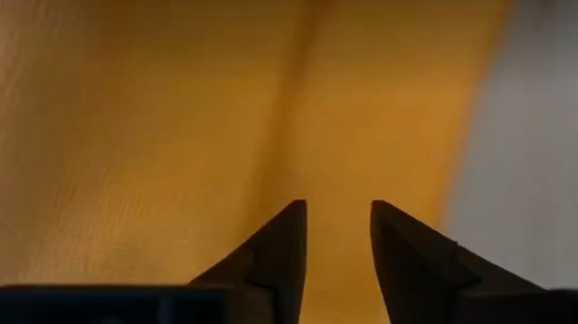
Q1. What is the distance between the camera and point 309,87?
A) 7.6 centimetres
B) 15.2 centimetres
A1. B) 15.2 centimetres

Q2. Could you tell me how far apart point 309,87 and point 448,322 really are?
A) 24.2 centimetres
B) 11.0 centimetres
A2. B) 11.0 centimetres

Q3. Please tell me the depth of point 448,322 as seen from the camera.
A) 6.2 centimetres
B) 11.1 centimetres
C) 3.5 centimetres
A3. A) 6.2 centimetres

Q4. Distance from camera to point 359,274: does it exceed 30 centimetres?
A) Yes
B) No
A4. B) No

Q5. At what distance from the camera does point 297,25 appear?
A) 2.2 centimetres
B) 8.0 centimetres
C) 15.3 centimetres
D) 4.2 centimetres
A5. C) 15.3 centimetres

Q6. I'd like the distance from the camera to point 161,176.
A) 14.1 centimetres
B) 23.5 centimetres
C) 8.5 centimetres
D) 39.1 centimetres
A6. A) 14.1 centimetres

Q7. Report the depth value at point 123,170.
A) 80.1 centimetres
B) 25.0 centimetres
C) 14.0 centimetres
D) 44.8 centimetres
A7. C) 14.0 centimetres

